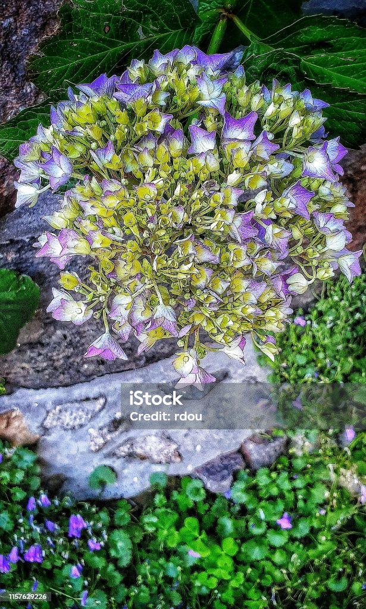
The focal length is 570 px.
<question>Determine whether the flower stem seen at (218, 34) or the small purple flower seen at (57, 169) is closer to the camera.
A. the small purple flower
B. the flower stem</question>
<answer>A. the small purple flower</answer>
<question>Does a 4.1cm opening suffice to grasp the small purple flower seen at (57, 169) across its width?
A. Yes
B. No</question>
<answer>A. Yes</answer>
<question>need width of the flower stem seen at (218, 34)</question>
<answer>0.6cm</answer>
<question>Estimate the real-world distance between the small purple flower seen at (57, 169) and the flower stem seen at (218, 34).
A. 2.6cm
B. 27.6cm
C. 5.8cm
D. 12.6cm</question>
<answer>D. 12.6cm</answer>
